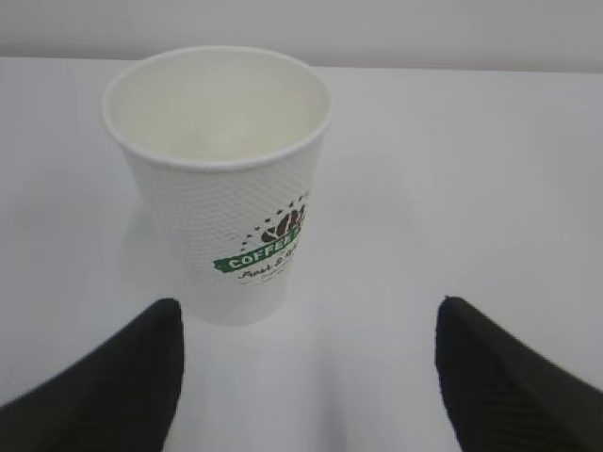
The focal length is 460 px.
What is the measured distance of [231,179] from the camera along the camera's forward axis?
0.15m

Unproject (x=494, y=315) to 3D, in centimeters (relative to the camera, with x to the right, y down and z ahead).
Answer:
(10.2, 5.6, 24.7)

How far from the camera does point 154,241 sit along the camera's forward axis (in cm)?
27.3

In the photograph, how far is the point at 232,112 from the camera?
0.22 meters

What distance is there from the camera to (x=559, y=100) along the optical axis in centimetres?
42.3

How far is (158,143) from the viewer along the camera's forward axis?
0.21 metres

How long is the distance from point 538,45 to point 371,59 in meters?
0.17

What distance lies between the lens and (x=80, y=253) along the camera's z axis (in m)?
0.26

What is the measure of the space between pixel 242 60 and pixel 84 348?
153 mm

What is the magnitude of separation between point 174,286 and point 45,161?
0.15 meters

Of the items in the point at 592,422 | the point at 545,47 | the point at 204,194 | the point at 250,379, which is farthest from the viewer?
the point at 545,47

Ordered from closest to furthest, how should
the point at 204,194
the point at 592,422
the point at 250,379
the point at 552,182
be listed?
the point at 592,422 < the point at 204,194 < the point at 250,379 < the point at 552,182

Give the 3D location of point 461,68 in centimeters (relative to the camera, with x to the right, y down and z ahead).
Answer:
(16.7, -14.9, 48.9)

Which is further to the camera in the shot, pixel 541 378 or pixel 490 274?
pixel 490 274

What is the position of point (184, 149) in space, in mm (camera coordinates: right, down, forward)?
(-56, -29, 223)

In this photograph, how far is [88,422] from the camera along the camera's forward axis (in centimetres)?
7.1

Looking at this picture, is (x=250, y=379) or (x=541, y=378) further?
(x=250, y=379)

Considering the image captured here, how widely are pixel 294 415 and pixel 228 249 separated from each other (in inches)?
3.20

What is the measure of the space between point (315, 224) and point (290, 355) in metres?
0.09

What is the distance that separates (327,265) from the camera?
267mm

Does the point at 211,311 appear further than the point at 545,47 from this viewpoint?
No

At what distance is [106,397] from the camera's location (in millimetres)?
77

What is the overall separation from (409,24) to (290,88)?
297 mm
